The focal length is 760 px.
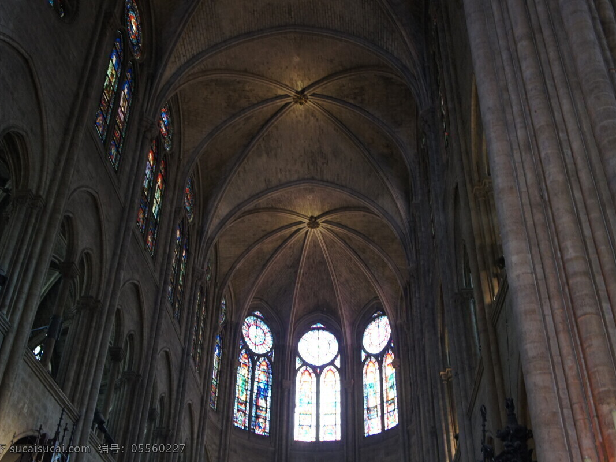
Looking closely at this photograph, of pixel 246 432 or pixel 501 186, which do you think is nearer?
pixel 501 186

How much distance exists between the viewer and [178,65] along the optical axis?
68.7 ft

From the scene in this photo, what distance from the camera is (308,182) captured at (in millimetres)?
27141

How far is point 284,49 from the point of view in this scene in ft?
75.0

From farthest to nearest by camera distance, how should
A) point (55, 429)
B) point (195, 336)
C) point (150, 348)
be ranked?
point (195, 336), point (150, 348), point (55, 429)

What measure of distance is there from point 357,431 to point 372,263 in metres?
6.51

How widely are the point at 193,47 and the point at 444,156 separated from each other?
8.03m

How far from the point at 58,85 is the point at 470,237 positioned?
803 cm

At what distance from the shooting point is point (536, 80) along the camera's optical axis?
8446mm

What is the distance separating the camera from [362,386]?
3042cm

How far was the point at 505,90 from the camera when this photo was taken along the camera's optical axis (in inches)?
355

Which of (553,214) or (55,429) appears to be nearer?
(553,214)

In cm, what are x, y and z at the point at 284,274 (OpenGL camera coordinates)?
(-98, -181, -3142)

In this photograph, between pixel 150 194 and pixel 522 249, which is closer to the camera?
pixel 522 249

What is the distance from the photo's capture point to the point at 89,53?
15627mm

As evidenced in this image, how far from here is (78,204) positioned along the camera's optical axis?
1512cm

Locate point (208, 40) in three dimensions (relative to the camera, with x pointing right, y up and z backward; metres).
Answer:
(-2.81, 5.39, -21.40)

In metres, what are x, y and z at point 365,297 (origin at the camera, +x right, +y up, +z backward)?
(2.39, -2.76, -31.69)

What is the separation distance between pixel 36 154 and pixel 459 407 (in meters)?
9.10

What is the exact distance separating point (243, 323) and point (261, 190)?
6.19m

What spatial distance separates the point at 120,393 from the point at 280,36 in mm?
11165

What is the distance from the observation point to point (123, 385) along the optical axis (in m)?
18.3

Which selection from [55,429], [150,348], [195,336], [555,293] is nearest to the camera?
[555,293]
